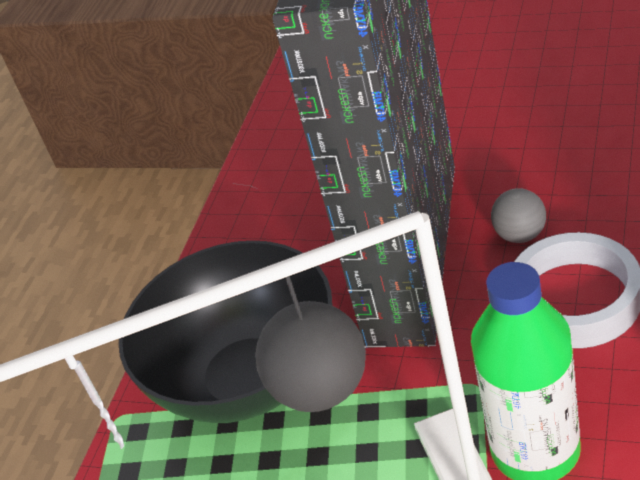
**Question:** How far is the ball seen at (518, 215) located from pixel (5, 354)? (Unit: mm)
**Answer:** About 1303 mm.

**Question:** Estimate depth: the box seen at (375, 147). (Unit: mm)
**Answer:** About 687 mm.

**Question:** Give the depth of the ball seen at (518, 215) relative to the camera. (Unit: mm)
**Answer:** About 842 mm.

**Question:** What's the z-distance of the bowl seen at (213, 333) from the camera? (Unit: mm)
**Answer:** About 857 mm.

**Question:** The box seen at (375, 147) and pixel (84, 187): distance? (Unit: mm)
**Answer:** About 1623 mm.

